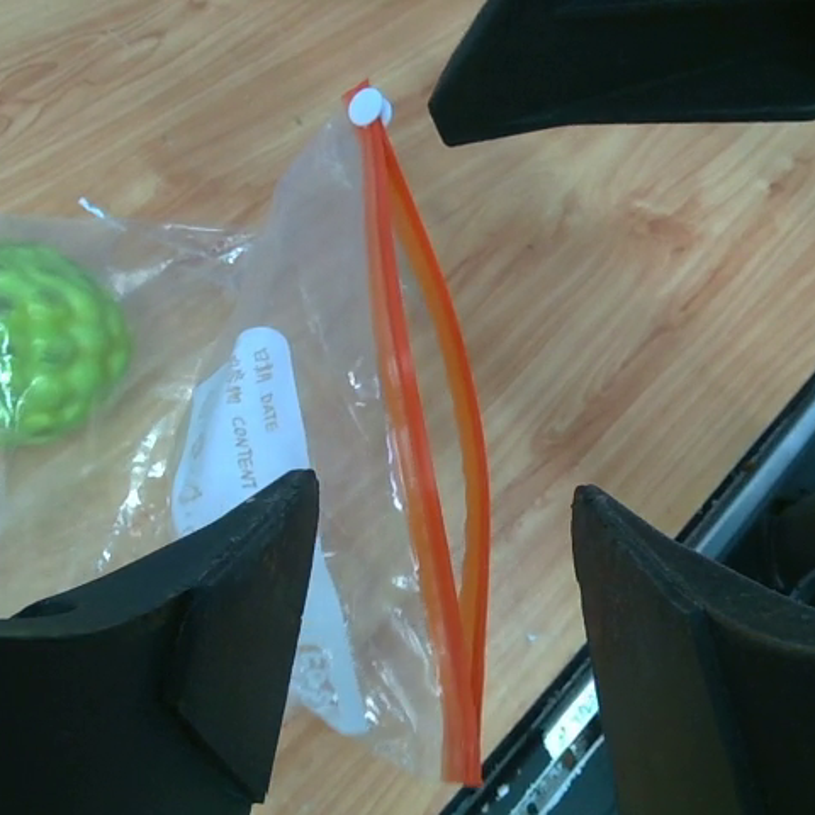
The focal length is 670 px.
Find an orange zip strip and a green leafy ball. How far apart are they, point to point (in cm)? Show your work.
Orange zip strip: at (464, 637), depth ≈ 20.9 cm
Green leafy ball: at (12, 340), depth ≈ 21.4 cm
Gap across the image ≈ 17.5 cm
Depth gap = 21.4 - 20.9 = 0.5 cm
Distance = sqrt(gap across the image^2 + depth gap^2) = sqrt(17.5^2 + 0.5^2) = 17.5 cm
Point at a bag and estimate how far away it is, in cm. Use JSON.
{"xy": [106, 377], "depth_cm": 24.1}
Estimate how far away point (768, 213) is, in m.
0.380
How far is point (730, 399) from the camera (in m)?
0.339
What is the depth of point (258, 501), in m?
0.125
